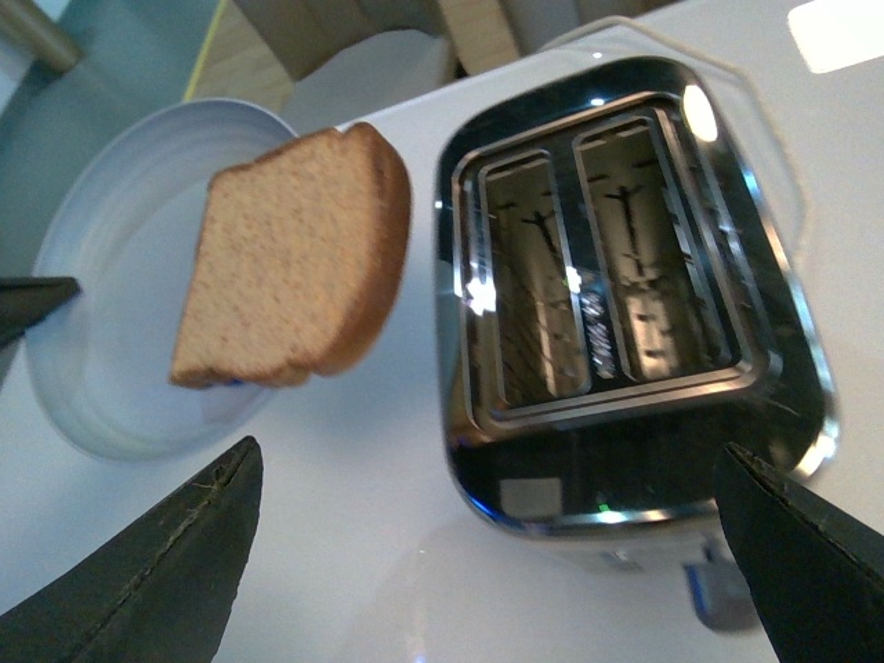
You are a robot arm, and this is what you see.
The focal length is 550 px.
Between the bread and the plate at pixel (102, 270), my fingertips are closest to the bread.
